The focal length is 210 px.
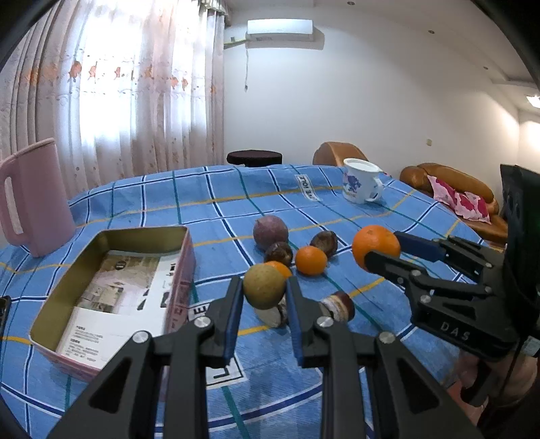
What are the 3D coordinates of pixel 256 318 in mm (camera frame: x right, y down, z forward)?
(-7, 85, 189)

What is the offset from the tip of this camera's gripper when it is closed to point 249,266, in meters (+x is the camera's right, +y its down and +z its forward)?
(-0.019, 0.010, 0.129)

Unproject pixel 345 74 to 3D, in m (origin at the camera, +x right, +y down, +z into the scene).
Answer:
(1.007, -1.937, 1.860)

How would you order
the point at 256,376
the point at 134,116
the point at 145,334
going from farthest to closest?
the point at 134,116 > the point at 256,376 > the point at 145,334

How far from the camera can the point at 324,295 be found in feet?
0.713

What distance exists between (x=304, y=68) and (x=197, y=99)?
1.358 m

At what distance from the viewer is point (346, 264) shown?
26.6 cm

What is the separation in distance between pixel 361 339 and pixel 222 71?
2.764 meters

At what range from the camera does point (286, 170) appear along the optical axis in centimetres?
51.1

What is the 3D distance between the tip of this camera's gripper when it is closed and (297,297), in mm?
38

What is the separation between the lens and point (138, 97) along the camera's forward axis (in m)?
0.987

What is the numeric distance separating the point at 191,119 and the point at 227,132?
0.740 m

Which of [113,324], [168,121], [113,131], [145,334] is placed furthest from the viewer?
[168,121]

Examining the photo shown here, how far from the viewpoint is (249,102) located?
7.293 ft

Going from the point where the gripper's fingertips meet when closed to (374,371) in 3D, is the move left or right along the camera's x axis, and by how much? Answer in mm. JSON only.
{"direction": "right", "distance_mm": 42}

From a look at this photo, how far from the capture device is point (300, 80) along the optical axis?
200.4cm

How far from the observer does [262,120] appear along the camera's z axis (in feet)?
7.615

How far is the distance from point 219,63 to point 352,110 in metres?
1.722

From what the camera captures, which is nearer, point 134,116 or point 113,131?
point 113,131

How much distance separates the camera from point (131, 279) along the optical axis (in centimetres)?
21.9

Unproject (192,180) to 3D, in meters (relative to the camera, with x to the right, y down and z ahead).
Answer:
(-0.162, -0.115, 0.441)

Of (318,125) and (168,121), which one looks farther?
(318,125)

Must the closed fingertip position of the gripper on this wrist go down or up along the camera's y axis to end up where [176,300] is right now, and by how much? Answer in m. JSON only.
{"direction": "down", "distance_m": 0.025}

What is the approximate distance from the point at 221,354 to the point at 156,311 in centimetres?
15.7

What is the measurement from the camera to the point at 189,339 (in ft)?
0.217

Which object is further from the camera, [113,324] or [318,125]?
[318,125]

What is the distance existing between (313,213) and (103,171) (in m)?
1.224
